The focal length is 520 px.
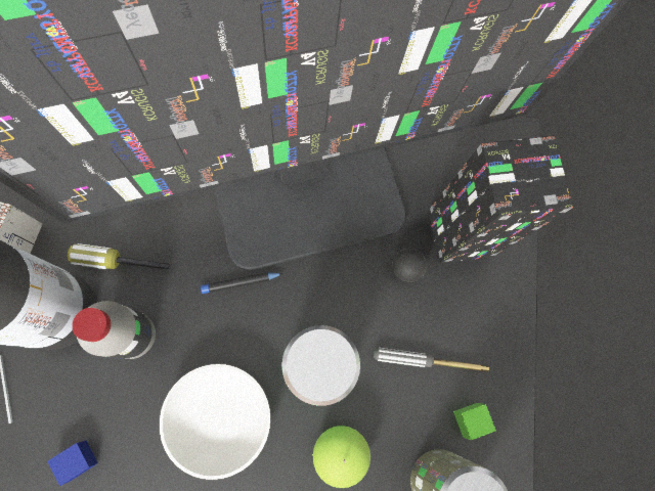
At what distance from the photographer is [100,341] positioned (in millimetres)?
485

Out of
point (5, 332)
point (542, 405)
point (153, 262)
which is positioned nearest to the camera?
point (5, 332)

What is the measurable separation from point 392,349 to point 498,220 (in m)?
0.211

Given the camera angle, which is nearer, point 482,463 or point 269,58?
point 269,58

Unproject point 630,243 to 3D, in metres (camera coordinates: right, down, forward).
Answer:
(0.842, -0.004, 1.450)

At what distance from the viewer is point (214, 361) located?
59.1 centimetres

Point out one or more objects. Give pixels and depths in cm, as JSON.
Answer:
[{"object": "block", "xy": [72, 462], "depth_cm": 53.3}, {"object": "bottle", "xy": [114, 330], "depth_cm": 49.0}, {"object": "screwdriver", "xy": [104, 258], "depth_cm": 58.9}, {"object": "pen", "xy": [237, 282], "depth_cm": 60.5}]

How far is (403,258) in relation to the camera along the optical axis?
596 mm

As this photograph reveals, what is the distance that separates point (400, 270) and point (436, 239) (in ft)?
0.225

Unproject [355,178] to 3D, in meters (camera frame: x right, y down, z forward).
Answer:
(0.035, -0.083, 0.645)

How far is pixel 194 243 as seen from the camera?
2.044 ft

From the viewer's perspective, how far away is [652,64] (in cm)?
159.8

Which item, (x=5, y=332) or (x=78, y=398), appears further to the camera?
(x=78, y=398)

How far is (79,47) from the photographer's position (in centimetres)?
30.3

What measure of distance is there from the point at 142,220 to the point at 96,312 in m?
0.178

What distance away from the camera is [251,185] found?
635 mm

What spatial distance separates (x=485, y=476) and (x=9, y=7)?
48.5 cm

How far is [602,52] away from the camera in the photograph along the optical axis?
1598 millimetres
